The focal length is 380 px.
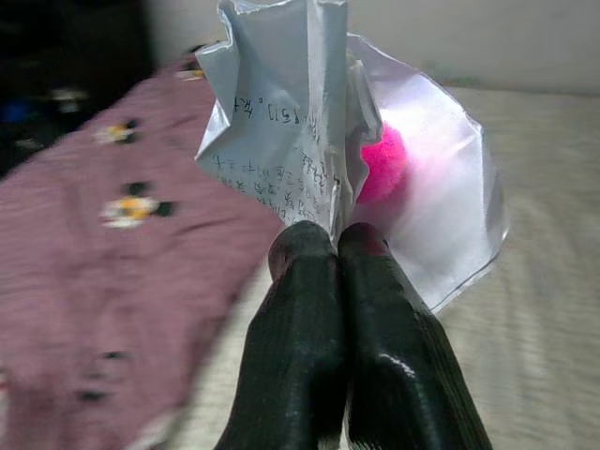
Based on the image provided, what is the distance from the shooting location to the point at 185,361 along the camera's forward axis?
0.437 metres

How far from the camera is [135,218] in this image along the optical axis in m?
0.664

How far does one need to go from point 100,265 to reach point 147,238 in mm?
79

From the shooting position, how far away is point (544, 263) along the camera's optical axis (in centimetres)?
57.8

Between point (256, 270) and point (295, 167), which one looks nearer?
point (295, 167)

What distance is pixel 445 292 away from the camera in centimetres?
11.0

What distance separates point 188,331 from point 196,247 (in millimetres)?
160

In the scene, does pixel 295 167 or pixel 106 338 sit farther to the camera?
pixel 106 338

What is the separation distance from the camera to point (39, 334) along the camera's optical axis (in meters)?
0.472

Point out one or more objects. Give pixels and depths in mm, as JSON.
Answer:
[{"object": "crumpled wrapper", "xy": [309, 123], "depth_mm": 112}]

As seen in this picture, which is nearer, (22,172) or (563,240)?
(563,240)

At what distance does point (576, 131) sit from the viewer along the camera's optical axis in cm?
90.3

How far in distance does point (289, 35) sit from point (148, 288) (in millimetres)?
501

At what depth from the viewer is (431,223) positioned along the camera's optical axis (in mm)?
112

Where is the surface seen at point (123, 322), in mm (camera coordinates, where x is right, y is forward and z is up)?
(-224, 486, -127)

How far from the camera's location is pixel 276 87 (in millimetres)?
114

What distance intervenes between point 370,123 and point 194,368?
0.415 meters

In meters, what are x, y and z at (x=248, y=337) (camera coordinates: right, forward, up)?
(-0.009, 0.065, -0.020)
